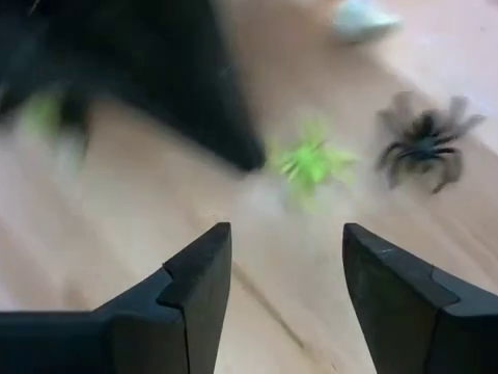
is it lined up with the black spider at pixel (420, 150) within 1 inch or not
no

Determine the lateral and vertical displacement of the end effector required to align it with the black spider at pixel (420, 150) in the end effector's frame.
right 1.6 inches / up 1.1 inches

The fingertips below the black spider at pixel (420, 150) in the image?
yes

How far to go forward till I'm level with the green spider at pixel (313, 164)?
0.9 inches

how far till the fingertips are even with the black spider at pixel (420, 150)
0.4 inches

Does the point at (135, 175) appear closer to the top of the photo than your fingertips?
yes

